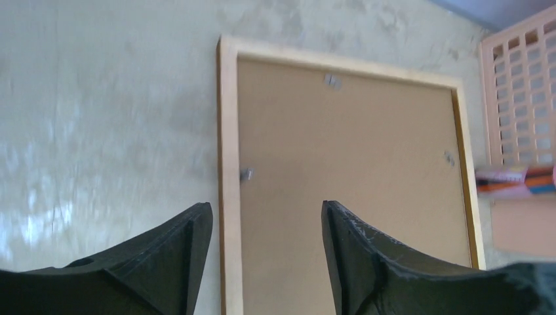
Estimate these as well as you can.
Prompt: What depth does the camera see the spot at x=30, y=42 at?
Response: The camera sees the spot at x=30, y=42 at a depth of 212 millimeters.

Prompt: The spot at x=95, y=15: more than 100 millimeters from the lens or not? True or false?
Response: True.

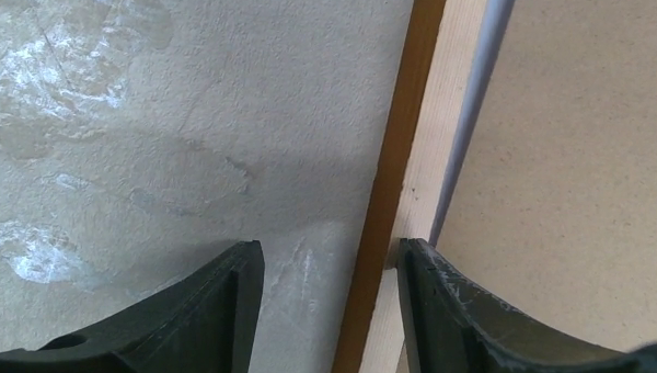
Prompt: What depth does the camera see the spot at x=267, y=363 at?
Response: The camera sees the spot at x=267, y=363 at a depth of 171 millimeters.

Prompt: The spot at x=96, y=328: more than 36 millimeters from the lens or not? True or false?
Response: True.

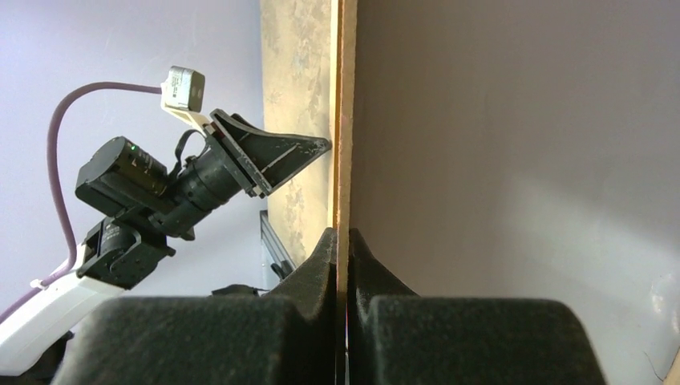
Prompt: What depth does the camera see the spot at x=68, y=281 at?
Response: The camera sees the spot at x=68, y=281 at a depth of 381 millimeters.

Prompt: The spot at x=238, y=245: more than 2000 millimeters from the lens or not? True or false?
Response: False.

